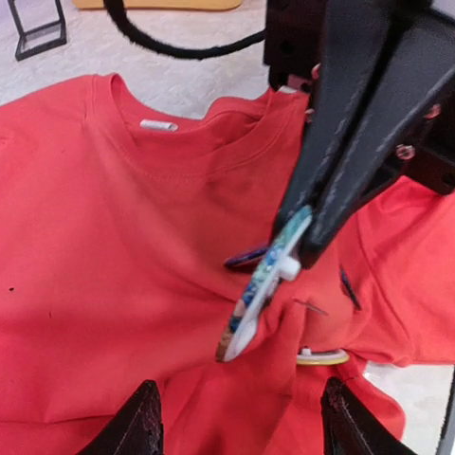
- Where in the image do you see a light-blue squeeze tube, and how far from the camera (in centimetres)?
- I don't see a light-blue squeeze tube.
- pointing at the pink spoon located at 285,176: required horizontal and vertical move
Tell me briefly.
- I can't find the pink spoon in this picture.
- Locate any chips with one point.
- I can't spot any chips.
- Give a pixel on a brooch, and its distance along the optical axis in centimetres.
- 260,284, 6.7 cm
